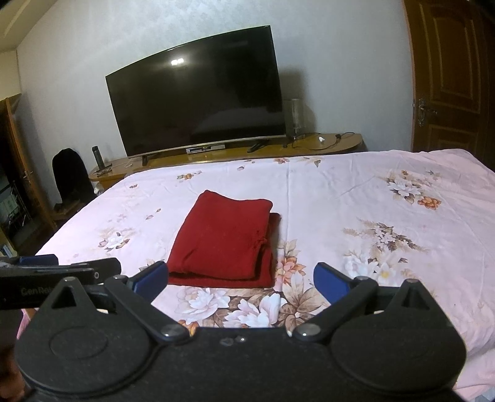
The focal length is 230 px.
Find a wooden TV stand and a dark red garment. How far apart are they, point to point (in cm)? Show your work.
Wooden TV stand: pixel (124, 166), depth ≈ 155.6 cm
Dark red garment: pixel (220, 247), depth ≈ 45.6 cm
Difference across the image ≈ 92.9 cm
Depth difference = 155.6 − 45.6 = 110.0 cm
Distance = √(difference across the image² + depth difference²) = √(92.9² + 110.0²) = 144.0 cm
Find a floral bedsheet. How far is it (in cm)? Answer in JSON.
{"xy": [390, 216], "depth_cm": 50.7}
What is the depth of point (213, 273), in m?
0.419
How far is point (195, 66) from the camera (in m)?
1.140
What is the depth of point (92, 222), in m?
0.712
